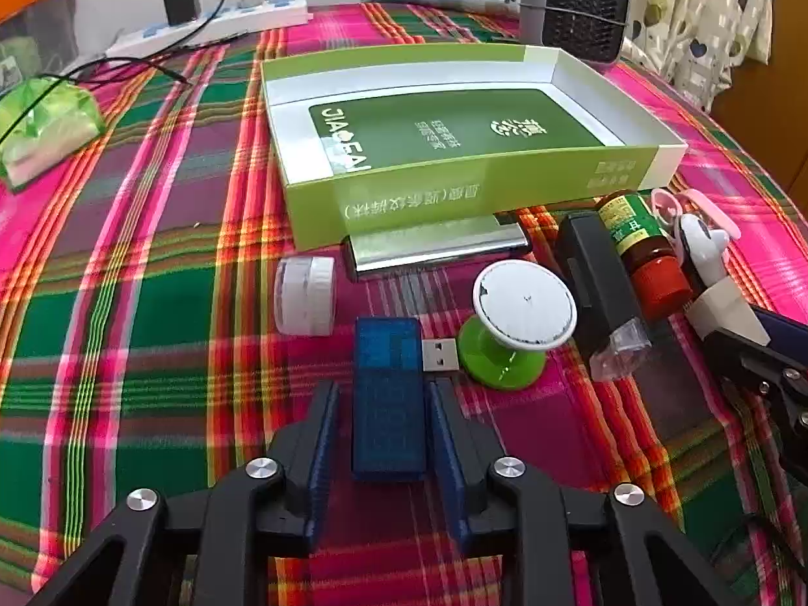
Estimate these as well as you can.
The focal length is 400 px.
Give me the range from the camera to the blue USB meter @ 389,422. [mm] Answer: The camera is 108 millimeters from the blue USB meter @ 389,422.
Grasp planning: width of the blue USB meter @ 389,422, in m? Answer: Around 0.020 meters, I'd say.
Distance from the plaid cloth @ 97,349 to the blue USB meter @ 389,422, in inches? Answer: Straight line: 4.9 inches.
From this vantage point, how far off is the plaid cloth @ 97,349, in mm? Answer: The depth is 135 millimeters.
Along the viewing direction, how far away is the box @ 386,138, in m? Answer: About 0.219 meters.
